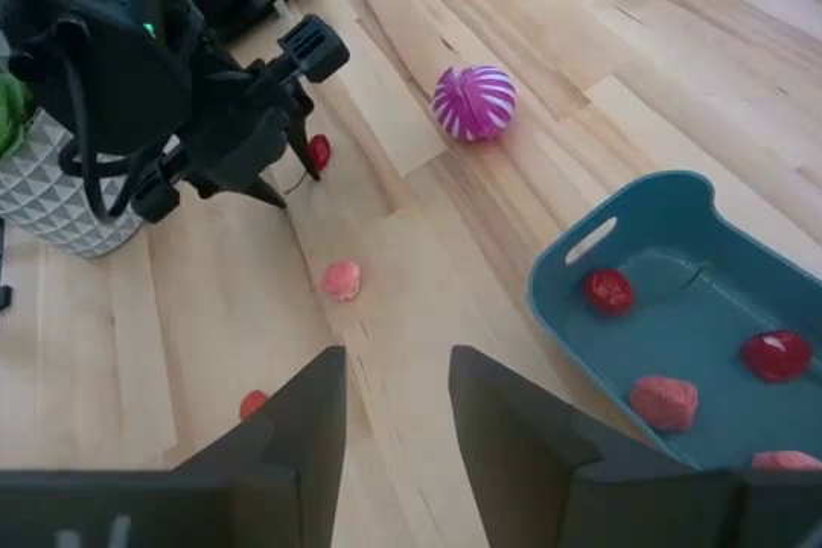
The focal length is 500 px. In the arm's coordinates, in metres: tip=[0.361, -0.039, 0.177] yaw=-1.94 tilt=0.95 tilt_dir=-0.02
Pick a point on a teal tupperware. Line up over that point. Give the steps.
Teal tupperware: at (684, 329)
Where the gripper would land: (533, 471)
Gap right in the image ~ 0.086 m
Gap up in the image ~ 0.063 m
Image right, in the arm's axes = (cos(yaw), sin(yaw)) = (cos(-1.94), sin(-1.94)) = (-0.361, -0.933)
Image up, in the arm's axes = (-sin(yaw), cos(yaw)) = (0.933, -0.361)
Move = gap right * image right + gap up * image up = 0.086 * (-0.361, -0.933) + 0.063 * (0.933, -0.361) = (0.028, -0.103) m
New position = tip + move = (0.361, -0.039) + (0.028, -0.103) = (0.389, -0.142) m
Length of the move = sqrt(0.028**2 + (-0.103)**2) = 0.107 m
Already lined up (within 0.02 m)? 0.107 >= 0.02, so no
